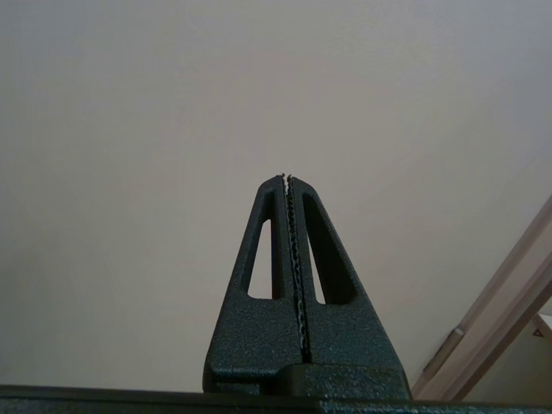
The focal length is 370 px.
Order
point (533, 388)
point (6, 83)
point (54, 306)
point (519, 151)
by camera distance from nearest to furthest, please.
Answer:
point (6, 83)
point (519, 151)
point (54, 306)
point (533, 388)

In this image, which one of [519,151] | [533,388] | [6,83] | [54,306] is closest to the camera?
[6,83]

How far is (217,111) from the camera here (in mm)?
419

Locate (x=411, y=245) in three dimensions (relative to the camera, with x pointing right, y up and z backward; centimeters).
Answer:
(19.3, -5.5, -55.0)

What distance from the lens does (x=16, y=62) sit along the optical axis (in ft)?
1.244

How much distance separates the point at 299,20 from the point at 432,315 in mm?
515

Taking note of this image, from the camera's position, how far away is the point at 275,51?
1.270ft

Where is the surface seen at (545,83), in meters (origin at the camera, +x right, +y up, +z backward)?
(0.296, 0.137, -0.431)

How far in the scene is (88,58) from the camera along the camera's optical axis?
14.95 inches

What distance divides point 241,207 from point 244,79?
0.547ft

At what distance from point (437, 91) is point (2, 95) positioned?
1.612 feet

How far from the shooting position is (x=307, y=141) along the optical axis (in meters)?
0.446

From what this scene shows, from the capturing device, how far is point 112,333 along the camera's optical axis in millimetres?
621

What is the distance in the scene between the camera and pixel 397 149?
18.17 inches

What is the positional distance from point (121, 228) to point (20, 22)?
0.875 feet

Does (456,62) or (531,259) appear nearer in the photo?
(456,62)

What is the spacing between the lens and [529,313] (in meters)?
0.607

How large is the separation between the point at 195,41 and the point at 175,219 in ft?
0.757

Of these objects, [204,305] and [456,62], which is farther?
[204,305]

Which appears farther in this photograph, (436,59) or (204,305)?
(204,305)

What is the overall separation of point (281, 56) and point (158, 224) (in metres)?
0.271

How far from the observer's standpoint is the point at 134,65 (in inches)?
15.19

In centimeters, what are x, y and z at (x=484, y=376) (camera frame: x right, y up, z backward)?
(37.0, -30.3, -68.7)
